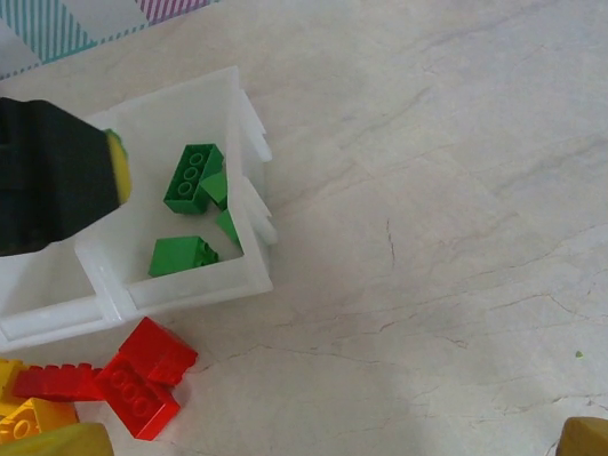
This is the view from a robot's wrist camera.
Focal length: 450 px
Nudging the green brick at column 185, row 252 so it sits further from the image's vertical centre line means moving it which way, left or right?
left
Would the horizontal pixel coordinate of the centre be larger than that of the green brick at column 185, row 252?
yes
